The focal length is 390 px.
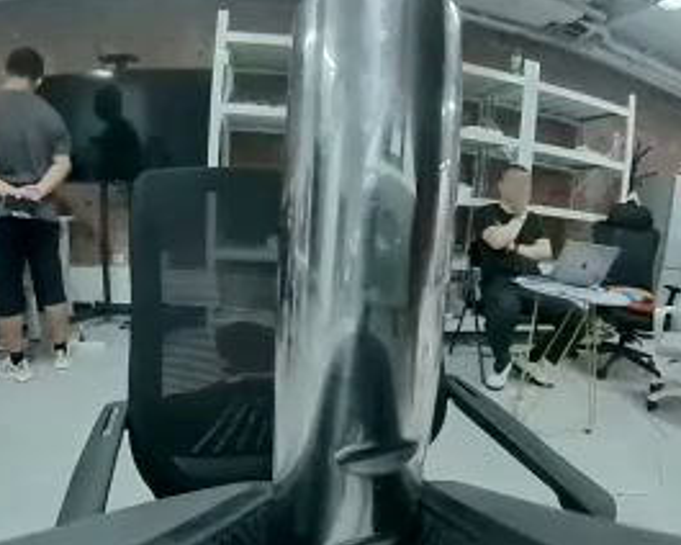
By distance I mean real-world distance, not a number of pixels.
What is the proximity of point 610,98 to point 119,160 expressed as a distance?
14.304ft

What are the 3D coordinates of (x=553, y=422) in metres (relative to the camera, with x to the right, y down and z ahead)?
(1.083, 0.752, 1.747)

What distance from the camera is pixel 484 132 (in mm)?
2454

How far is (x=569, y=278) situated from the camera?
5.274 feet

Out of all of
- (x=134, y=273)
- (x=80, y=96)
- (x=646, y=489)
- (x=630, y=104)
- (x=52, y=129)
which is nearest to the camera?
(x=134, y=273)

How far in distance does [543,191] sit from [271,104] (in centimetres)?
248.7

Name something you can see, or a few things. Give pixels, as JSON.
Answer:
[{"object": "vacuum wand", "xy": [373, 235]}]

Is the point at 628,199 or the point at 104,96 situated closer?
the point at 104,96

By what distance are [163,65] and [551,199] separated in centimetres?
346.8

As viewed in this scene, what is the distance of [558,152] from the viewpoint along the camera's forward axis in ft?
8.495

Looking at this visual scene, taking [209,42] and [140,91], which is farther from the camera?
[209,42]

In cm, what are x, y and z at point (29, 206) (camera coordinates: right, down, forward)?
(-149.2, -33.3, 157.4)

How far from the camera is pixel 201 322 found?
21.07 inches

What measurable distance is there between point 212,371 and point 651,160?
4.803 m

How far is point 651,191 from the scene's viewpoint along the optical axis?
316.1 centimetres

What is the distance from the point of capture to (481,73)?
2.353 metres

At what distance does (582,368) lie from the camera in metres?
2.440

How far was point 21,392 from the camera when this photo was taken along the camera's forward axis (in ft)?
5.123
